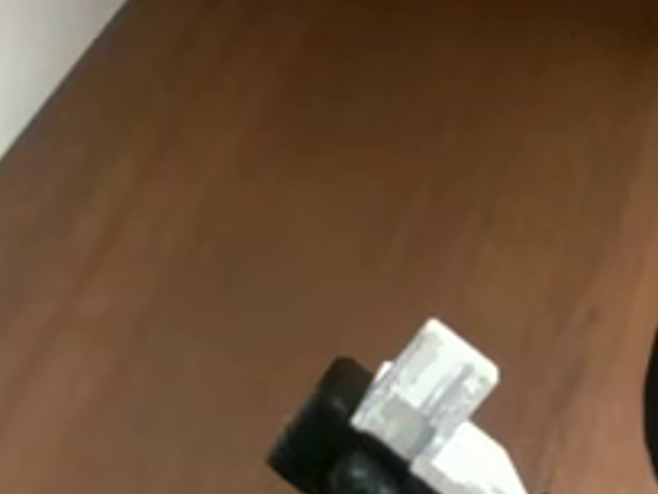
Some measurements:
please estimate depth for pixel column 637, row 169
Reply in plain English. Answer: The distance between the camera and pixel column 637, row 169 comes out to 72.6 centimeters.
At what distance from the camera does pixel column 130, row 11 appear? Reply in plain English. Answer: Seen from the camera, pixel column 130, row 11 lies at a depth of 86.9 centimeters.
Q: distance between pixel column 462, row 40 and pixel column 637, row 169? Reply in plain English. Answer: Pixel column 462, row 40 and pixel column 637, row 169 are 18.4 centimeters apart.
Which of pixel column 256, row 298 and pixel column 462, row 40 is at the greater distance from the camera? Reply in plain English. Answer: Out of pixel column 256, row 298 and pixel column 462, row 40, the one further from the camera is pixel column 462, row 40.
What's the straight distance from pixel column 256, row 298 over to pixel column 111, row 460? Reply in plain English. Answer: The direct distance between pixel column 256, row 298 and pixel column 111, row 460 works out to 13.6 centimeters.
